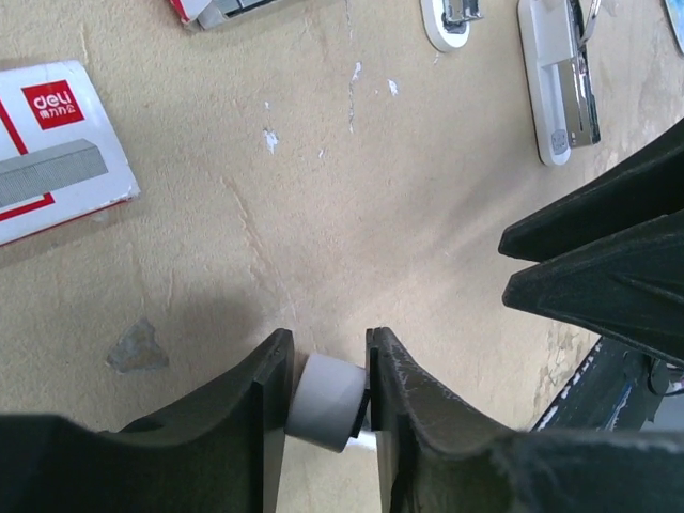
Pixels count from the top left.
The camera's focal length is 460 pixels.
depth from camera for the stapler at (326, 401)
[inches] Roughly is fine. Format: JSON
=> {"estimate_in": 4}
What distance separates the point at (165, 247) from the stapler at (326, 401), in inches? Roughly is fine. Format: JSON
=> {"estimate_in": 3}
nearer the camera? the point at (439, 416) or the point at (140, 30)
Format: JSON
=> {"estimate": "point at (439, 416)"}
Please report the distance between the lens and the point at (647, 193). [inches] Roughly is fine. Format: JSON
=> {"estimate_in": 6}
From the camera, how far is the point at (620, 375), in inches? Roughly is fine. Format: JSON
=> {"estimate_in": 15}
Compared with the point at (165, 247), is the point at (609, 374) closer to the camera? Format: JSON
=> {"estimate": false}
